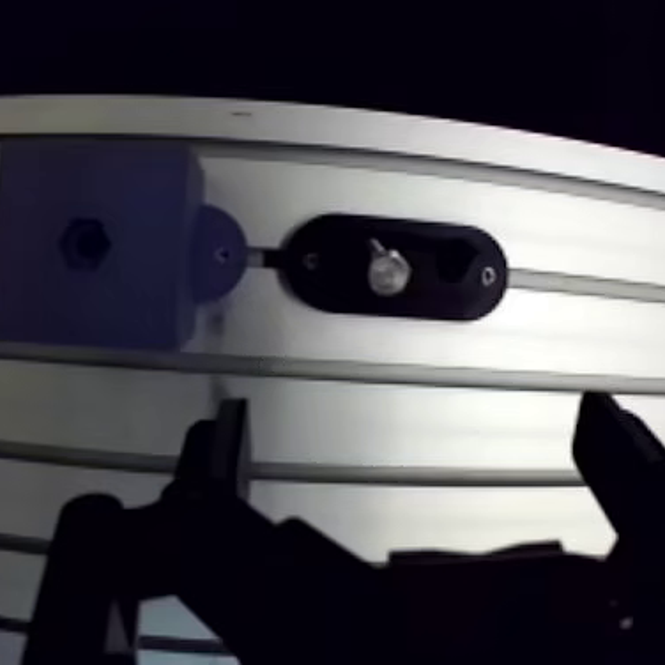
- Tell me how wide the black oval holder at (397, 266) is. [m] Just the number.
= 0.045
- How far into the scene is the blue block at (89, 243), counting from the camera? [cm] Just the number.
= 23.8
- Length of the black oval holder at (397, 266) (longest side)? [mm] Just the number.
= 107
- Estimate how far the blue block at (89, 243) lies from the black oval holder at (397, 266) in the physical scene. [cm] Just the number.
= 11.8
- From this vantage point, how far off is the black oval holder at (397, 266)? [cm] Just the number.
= 26.3
